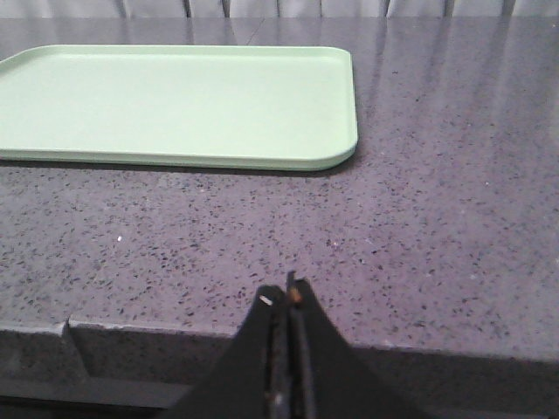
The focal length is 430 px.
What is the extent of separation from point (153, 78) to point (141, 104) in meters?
0.075

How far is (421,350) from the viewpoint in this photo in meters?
0.170

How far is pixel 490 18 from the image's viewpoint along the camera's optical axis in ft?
2.151

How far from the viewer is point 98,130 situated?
34.1cm

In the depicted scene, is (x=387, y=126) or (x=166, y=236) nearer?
(x=166, y=236)

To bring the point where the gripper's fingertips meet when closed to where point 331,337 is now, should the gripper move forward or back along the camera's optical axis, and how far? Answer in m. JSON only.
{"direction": "back", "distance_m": 0.032}

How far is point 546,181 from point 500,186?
3.0cm

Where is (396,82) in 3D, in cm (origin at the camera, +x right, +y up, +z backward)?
(11.8, 11.6, -42.8)

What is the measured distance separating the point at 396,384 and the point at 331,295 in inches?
1.73

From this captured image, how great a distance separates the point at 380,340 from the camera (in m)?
0.173

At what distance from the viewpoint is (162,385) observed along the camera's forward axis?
19.5 centimetres

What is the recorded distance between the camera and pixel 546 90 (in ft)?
1.306

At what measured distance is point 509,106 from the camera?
0.369 m

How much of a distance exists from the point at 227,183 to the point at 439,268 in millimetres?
136

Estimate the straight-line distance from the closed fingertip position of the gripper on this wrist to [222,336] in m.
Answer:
0.070

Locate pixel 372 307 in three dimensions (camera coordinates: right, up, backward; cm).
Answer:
(4.2, -4.7, -18.7)

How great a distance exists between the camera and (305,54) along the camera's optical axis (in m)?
0.493

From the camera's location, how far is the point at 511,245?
219 mm

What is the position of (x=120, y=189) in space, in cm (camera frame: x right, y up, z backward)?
(-9.8, 0.6, -27.3)

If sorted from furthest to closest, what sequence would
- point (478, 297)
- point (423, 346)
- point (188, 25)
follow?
point (188, 25)
point (478, 297)
point (423, 346)

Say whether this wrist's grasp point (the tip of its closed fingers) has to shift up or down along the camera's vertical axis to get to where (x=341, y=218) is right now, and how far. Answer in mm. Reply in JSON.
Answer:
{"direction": "up", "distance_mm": 21}

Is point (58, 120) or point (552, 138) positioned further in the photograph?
point (58, 120)

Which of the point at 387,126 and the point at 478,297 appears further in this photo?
the point at 387,126

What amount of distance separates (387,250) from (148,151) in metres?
0.186

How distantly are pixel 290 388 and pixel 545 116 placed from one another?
345mm

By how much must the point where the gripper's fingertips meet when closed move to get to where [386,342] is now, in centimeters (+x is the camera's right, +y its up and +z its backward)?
(4.1, -2.5, -5.6)

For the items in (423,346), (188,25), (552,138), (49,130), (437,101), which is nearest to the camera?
(423,346)
